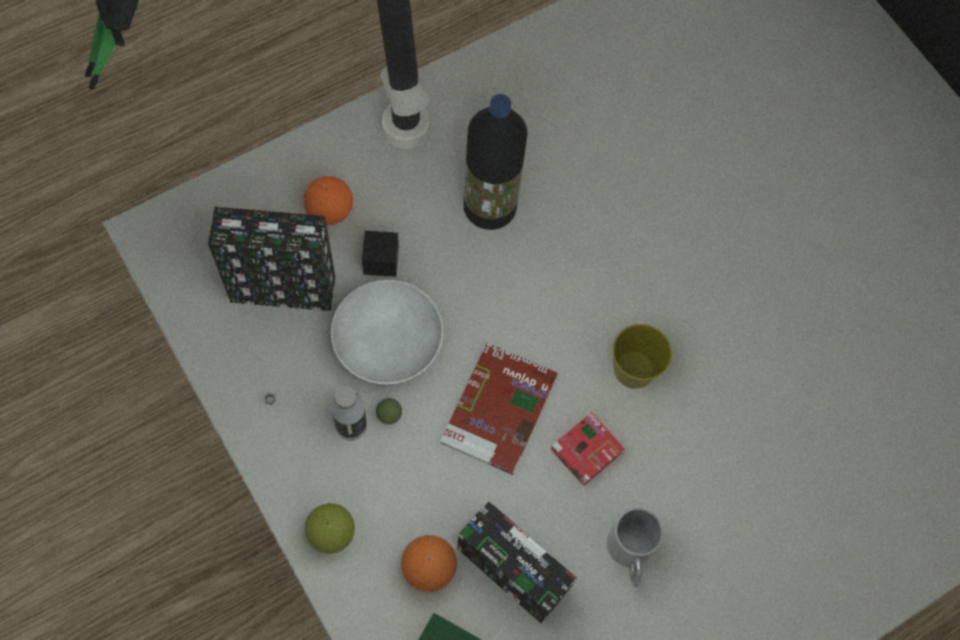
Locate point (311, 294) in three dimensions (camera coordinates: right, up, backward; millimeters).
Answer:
(-256, 39, -1858)

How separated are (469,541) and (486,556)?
0.102 ft

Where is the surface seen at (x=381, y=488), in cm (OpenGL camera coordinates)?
(-14.6, -25.0, -181.2)

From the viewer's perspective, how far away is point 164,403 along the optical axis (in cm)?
252.1

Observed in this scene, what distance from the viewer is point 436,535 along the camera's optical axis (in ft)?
5.871

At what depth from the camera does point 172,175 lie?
272.0 centimetres

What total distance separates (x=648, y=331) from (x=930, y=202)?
22.30 inches

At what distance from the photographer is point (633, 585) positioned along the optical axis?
1.728 m

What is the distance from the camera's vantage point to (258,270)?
5.870ft

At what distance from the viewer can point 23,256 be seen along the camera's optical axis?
2.632 meters

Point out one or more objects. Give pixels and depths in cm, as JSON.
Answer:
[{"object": "ball", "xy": [389, 411], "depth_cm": 181.7}, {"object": "bottle", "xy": [349, 414], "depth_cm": 173.7}]

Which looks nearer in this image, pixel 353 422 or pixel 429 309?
pixel 353 422

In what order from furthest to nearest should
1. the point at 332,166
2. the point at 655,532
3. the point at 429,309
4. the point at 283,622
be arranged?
1. the point at 283,622
2. the point at 332,166
3. the point at 429,309
4. the point at 655,532

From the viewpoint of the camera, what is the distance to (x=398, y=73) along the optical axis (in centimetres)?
184.8

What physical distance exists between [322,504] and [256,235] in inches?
15.56

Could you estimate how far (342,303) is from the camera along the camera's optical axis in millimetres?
1863

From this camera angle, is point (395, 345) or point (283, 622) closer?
point (395, 345)

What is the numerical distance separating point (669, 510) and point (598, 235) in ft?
1.513
